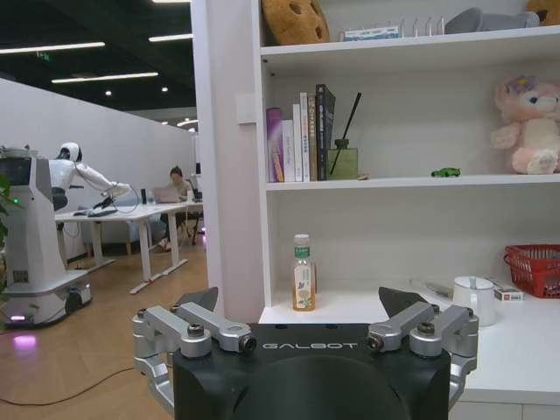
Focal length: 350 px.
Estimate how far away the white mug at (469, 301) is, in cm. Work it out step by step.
Physical size ≈ 8.5 cm
Edge pixels: (454, 301), (493, 301)
Apparent size = 493 − 454 = 39 px
Depth = focal length × physical size / apparent size = 350 × 8.5 / 39 = 76.3 cm
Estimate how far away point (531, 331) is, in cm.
76.7
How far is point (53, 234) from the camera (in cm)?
260.7
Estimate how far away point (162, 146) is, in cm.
605.4
